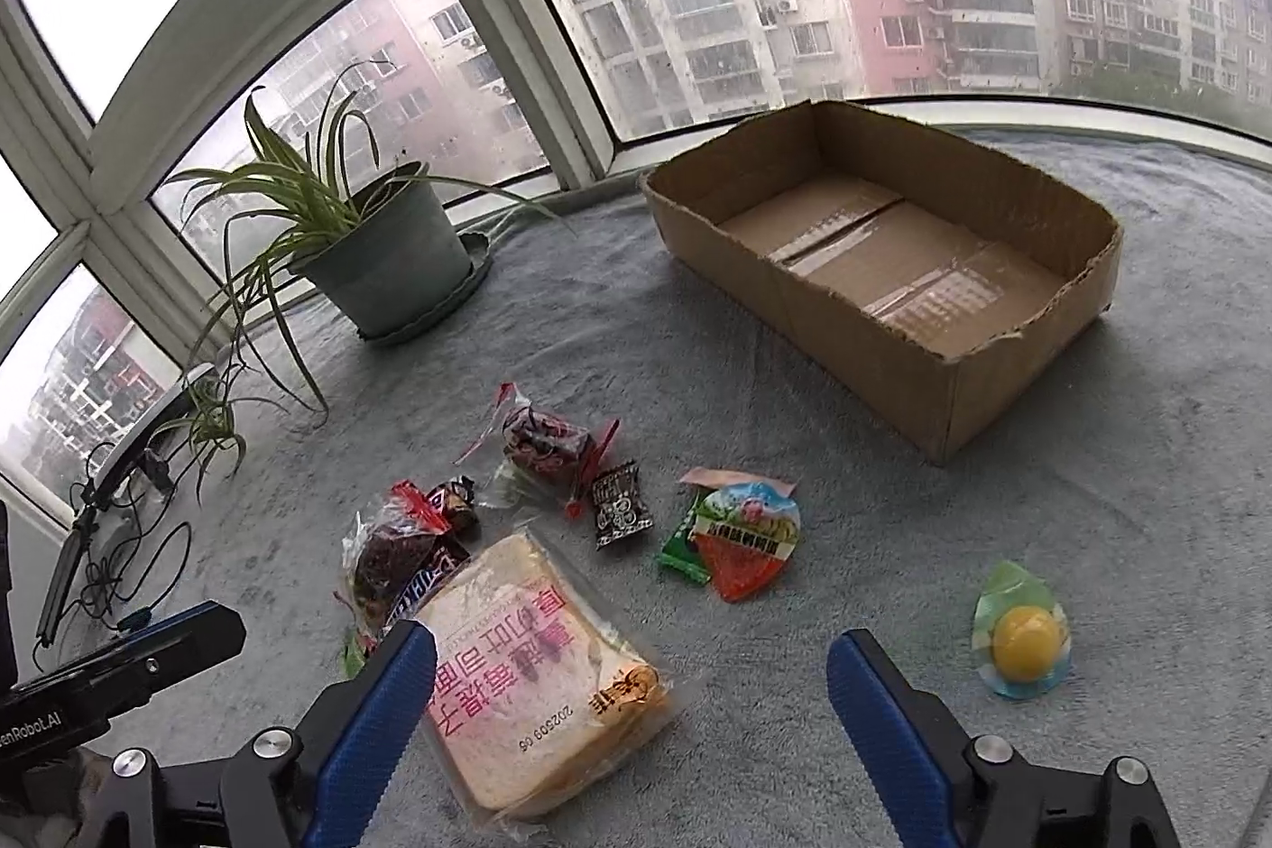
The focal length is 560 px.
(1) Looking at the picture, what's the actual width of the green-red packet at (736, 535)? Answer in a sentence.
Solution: To grasp the green-red packet at (736, 535), the gripper must open about 0.044 m.
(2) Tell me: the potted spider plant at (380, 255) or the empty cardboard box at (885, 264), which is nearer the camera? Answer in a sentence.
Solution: Comparing how far the potted spider plant at (380, 255) and the empty cardboard box at (885, 264) are from the camera, the nearer is the empty cardboard box.
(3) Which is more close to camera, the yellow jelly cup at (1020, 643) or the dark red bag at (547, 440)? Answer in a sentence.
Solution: Between the yellow jelly cup at (1020, 643) and the dark red bag at (547, 440), the one more in the foreground is the yellow jelly cup.
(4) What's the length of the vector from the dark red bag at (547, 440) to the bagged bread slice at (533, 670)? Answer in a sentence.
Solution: The distance of the dark red bag at (547, 440) from the bagged bread slice at (533, 670) is about 0.113 m.
